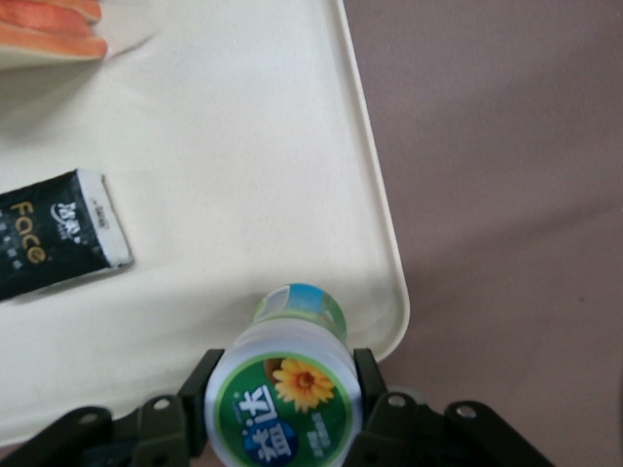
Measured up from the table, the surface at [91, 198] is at 2.3 centimeters.
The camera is 21.7 centimeters above the table.
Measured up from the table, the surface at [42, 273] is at 3.0 centimeters.
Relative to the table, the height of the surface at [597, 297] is 0.0 centimeters.
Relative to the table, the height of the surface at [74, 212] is 3.0 centimeters.
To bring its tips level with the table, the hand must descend 6.8 centimeters.
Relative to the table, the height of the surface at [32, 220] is 3.1 centimeters.
